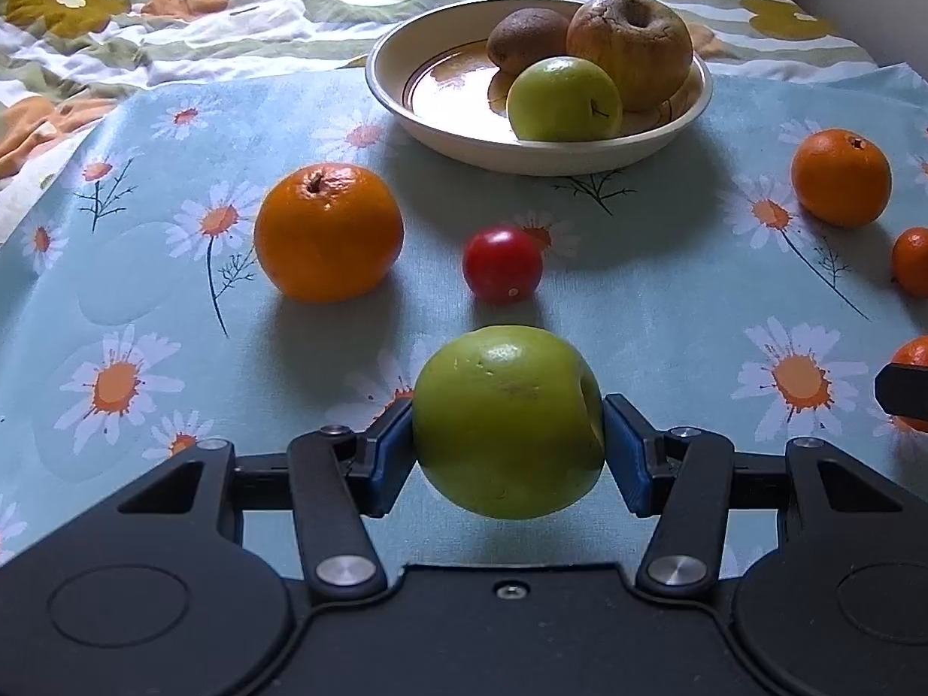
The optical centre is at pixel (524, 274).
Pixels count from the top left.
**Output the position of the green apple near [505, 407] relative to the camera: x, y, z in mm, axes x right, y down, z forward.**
(-1, 27, 122)

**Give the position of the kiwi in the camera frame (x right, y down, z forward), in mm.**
(10, -151, 322)

